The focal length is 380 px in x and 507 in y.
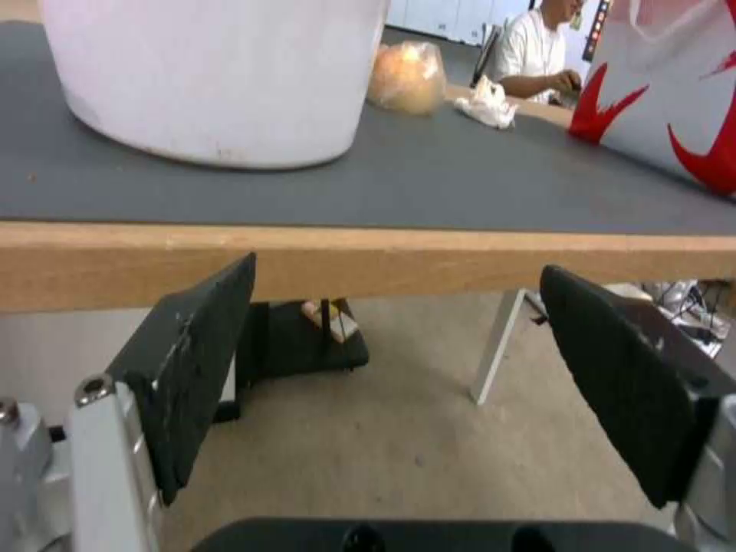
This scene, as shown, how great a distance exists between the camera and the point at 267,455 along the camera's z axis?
1026mm

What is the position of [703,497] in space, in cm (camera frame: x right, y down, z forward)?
(6.6, 3.3, 7.3)

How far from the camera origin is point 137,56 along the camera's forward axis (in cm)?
17.7

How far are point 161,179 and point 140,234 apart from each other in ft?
0.143

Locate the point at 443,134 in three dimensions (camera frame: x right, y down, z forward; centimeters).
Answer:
(8.1, -11.4, 39.6)

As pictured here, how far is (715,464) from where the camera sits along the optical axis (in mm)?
71

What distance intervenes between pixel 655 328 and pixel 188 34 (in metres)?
0.197

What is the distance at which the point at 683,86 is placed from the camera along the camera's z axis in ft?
1.487

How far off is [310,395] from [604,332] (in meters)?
1.166

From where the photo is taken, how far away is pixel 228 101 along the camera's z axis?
18.9 cm

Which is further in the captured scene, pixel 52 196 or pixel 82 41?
pixel 82 41

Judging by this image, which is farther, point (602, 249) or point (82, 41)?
point (602, 249)

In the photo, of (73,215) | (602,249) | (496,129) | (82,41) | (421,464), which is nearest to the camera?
(73,215)

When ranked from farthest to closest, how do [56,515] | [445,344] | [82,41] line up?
[445,344] > [82,41] > [56,515]

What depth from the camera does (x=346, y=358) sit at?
1.309 meters

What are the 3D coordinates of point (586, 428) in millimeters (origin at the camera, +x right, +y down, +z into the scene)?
(801, 416, 1348)

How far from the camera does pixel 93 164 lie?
0.602 ft

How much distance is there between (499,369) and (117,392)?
1.568 metres

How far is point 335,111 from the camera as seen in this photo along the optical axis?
226 millimetres

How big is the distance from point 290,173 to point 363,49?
0.070m

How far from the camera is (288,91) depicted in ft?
0.649

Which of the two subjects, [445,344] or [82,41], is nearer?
[82,41]

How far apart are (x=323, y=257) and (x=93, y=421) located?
12.1cm
